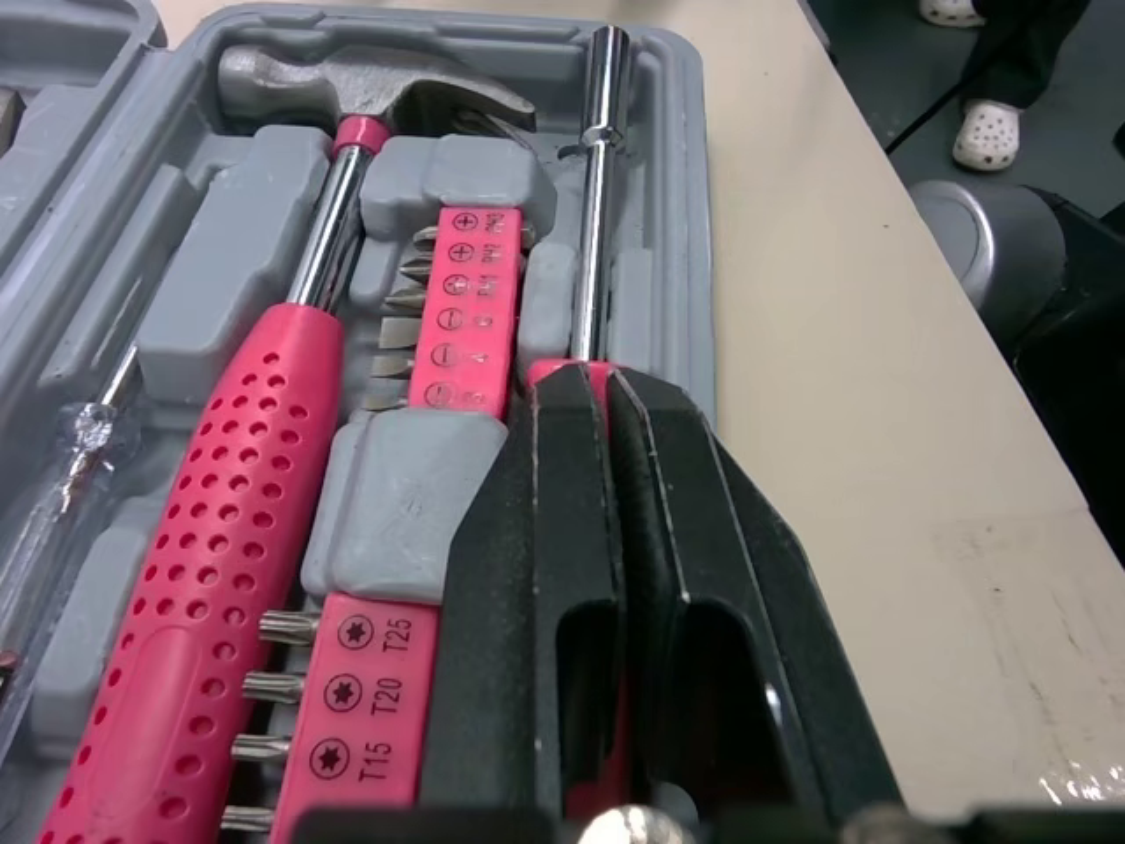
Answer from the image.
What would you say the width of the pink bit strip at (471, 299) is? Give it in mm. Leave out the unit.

16

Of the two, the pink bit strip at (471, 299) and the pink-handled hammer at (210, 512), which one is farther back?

pink bit strip

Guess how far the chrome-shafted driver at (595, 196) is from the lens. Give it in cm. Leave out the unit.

13.2

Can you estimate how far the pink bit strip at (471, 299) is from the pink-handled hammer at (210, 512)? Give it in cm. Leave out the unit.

5.2

